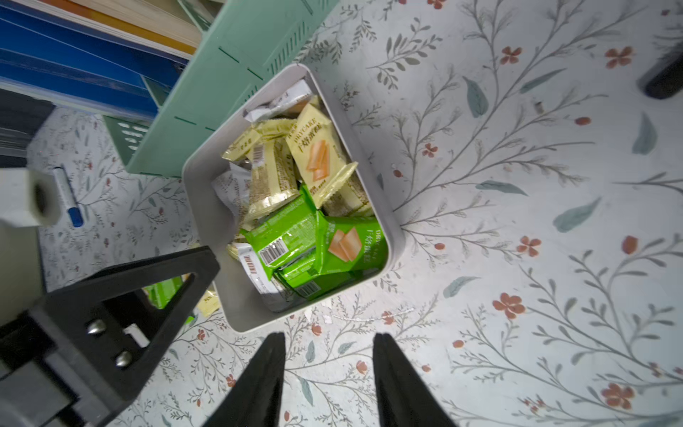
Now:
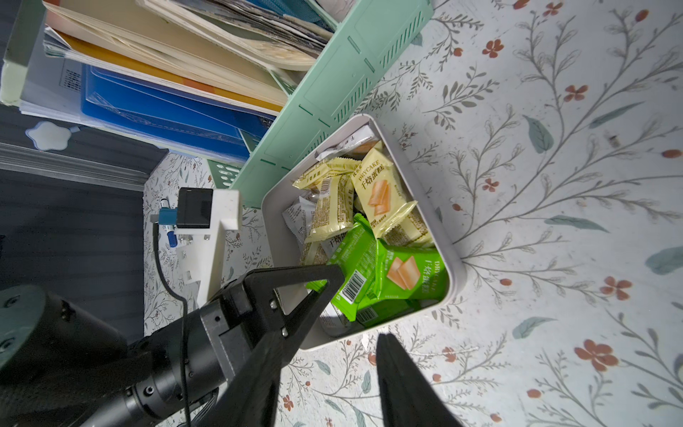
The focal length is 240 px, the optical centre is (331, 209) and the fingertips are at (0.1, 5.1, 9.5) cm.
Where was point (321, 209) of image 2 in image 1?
[258, 181]
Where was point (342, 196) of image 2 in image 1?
[280, 161]
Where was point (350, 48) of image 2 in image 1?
out of view
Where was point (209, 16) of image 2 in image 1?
out of view
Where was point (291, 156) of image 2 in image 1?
[216, 114]
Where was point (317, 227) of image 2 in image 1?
[256, 201]
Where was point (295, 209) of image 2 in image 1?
[226, 177]
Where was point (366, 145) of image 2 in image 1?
[302, 103]
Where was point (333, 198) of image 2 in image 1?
[271, 165]
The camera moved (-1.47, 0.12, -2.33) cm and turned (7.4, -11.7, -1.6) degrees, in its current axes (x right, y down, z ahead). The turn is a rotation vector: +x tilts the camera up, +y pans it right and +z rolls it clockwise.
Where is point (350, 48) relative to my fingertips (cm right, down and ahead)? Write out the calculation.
In image 1: out of view, so can't triangulate
Estimated depth ≈ 25.6 cm
Right of the camera ≈ 2.1 cm
Down from the camera ≈ -16.0 cm
Offset = (right, down, depth) − fingertips = (2.1, -16.0, 25.6) − (0.1, 5.1, 9.5) = (2.0, -21.1, 16.1) cm
Between the fingers? no
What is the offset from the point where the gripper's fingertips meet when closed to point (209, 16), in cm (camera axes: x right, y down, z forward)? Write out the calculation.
In image 1: out of view, so can't triangulate
Estimated depth ≈ 21.6 cm
Right of the camera ≈ -11.0 cm
Down from the camera ≈ -16.3 cm
Offset = (right, down, depth) − fingertips = (-11.0, -16.3, 21.6) − (0.1, 5.1, 9.5) = (-11.1, -21.4, 12.1) cm
Between the fingers? no
